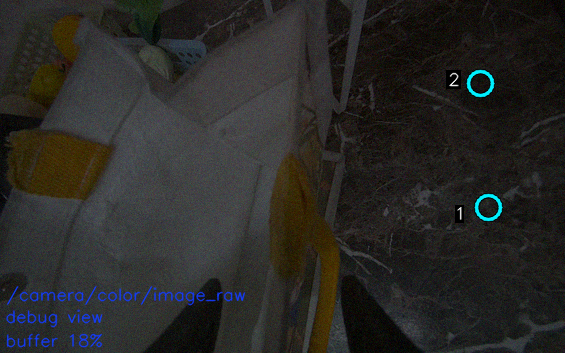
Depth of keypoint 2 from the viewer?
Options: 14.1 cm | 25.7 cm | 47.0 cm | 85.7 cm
25.7 cm
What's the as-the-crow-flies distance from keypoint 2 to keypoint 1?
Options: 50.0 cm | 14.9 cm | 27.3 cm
14.9 cm
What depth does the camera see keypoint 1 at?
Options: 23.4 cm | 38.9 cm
23.4 cm
